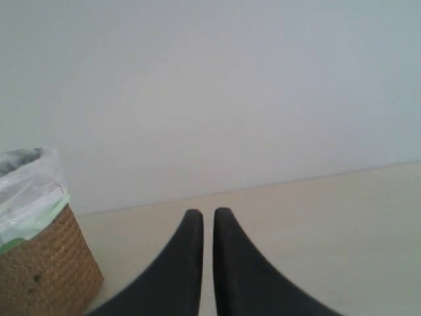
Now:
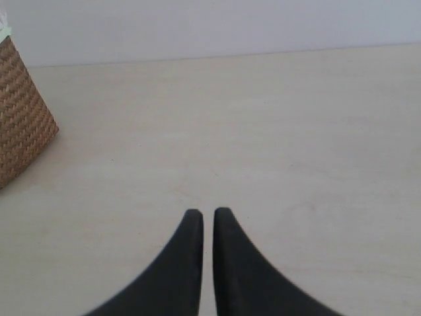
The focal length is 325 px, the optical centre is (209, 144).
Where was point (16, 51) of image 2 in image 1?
[72, 213]
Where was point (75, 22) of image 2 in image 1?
[119, 173]
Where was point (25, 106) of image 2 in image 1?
[76, 262]
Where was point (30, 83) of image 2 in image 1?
[81, 239]
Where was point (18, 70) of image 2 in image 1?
[73, 230]
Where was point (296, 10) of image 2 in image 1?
[311, 143]
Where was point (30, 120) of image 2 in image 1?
[80, 275]
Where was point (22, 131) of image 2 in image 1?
[72, 287]
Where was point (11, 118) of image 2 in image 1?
[63, 276]
